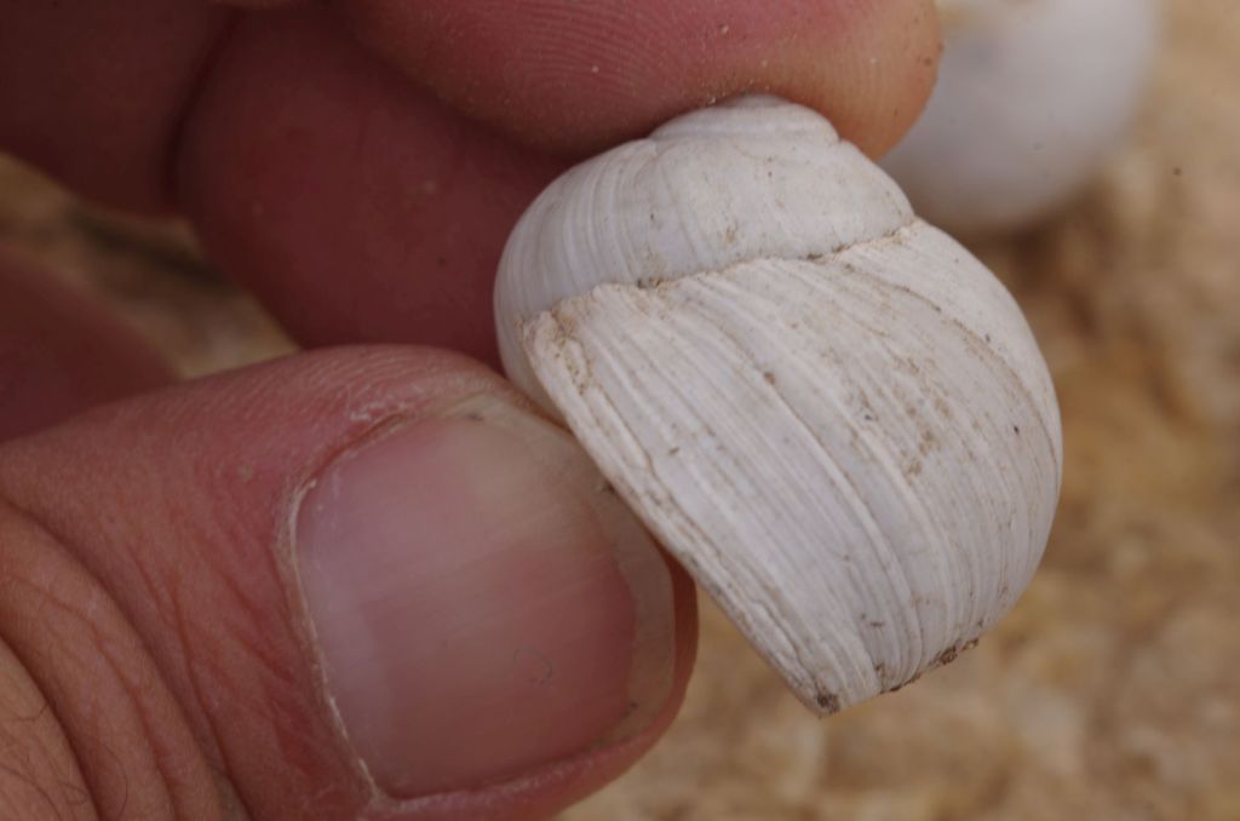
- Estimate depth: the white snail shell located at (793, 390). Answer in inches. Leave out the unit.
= 3.2
